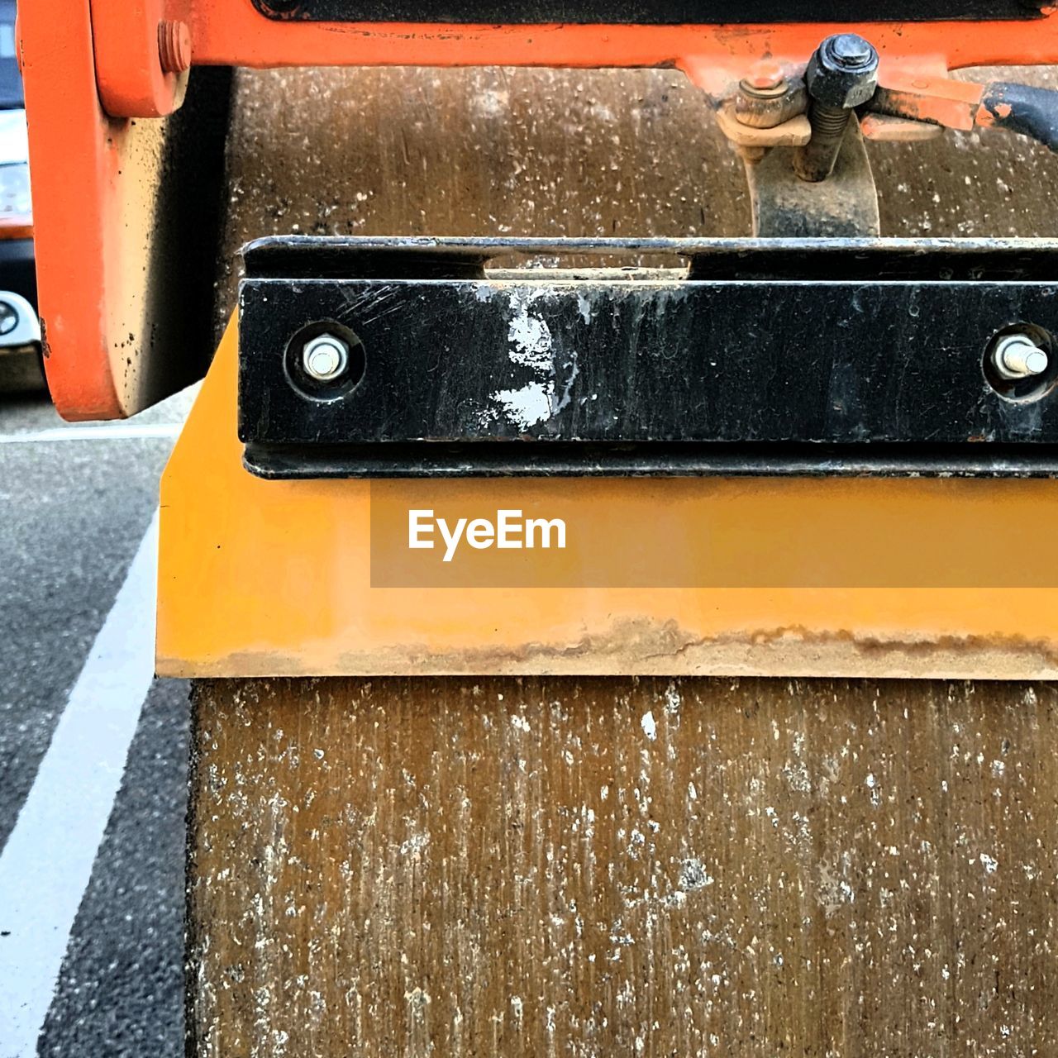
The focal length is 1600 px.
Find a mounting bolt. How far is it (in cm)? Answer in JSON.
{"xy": [835, 99], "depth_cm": 63.3}
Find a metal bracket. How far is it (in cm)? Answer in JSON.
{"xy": [815, 199], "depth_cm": 68.5}
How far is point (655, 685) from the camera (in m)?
0.726
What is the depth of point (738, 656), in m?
0.696
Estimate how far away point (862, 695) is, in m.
0.724
